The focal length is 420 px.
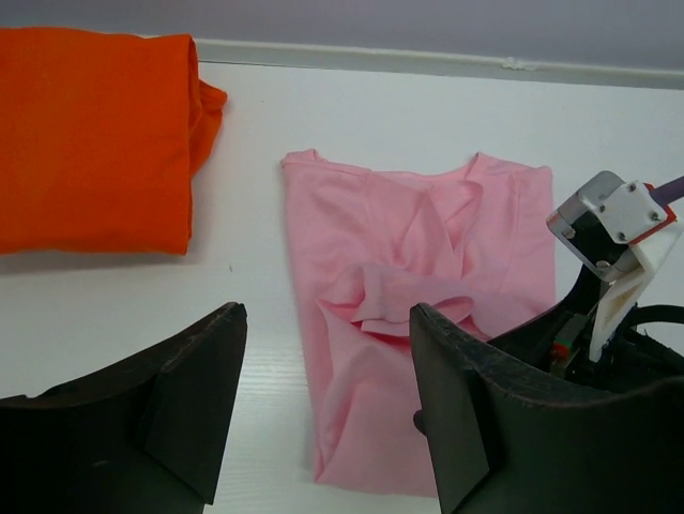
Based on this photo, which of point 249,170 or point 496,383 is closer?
point 496,383

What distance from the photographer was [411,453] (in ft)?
1.085

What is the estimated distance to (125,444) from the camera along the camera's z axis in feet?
0.227

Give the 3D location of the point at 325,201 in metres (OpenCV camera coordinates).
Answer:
(-0.016, -0.054, 0.413)

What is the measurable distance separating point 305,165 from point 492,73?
0.875 ft

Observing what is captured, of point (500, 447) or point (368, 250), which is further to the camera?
point (368, 250)

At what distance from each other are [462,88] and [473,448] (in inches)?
18.99

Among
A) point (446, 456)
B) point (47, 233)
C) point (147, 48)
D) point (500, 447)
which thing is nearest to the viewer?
point (500, 447)

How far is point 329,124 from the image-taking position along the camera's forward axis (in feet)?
1.499

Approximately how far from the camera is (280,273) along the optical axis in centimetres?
39.7

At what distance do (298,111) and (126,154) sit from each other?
0.185m

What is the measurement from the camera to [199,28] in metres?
0.480

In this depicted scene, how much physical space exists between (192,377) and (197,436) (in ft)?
0.052

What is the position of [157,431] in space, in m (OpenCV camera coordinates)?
(-0.036, 0.034, 0.081)

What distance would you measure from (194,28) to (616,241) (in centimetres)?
49.2

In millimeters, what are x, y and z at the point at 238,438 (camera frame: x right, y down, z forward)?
(-86, 151, 345)

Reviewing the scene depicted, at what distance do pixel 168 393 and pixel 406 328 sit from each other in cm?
25.9

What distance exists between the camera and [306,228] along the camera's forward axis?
407mm

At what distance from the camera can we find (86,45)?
1.238 feet

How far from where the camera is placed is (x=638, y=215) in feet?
0.509

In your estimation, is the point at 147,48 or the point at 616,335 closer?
the point at 616,335

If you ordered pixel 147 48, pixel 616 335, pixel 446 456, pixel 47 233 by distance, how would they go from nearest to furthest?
pixel 446 456, pixel 616 335, pixel 47 233, pixel 147 48

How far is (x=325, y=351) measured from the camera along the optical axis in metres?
0.366
